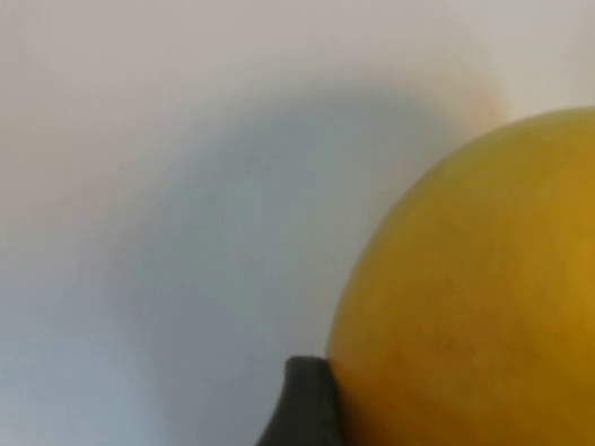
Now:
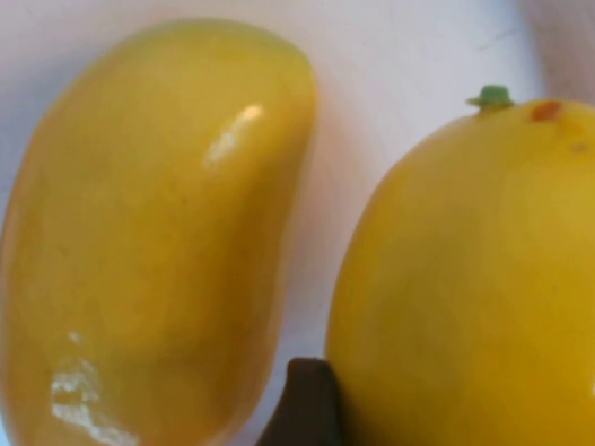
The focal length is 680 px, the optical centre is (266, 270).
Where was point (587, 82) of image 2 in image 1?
out of view
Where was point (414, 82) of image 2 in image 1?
out of view
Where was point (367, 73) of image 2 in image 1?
out of view
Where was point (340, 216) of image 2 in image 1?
out of view
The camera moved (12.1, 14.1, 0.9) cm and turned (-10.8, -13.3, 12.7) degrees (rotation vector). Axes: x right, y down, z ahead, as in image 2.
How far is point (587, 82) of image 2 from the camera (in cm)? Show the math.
Same point in image 1: out of view, so can't triangulate
Estimated depth ≈ 15.3 cm
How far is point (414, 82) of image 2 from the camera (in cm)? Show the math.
Same point in image 1: out of view, so can't triangulate
Estimated depth ≈ 16.0 cm
